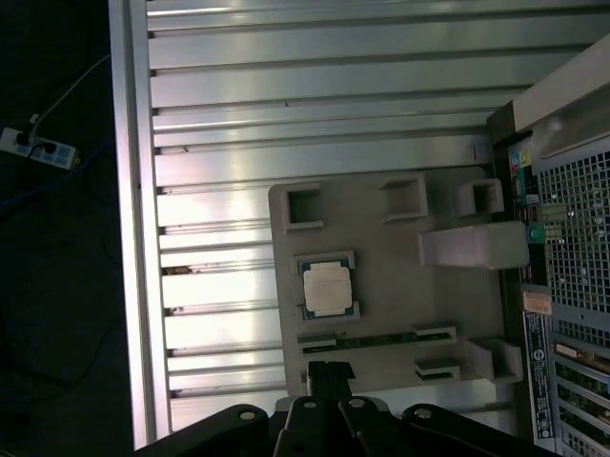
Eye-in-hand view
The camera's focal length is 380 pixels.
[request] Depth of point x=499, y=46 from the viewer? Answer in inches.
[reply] 15.1 in.
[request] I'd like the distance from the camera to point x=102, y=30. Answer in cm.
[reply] 119.6 cm.
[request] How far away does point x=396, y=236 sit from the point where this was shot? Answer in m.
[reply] 0.366 m.
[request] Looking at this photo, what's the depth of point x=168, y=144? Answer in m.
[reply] 0.372 m.
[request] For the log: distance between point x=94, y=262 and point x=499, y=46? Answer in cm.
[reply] 117.0 cm.
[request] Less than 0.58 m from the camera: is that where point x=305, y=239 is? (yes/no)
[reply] Yes.
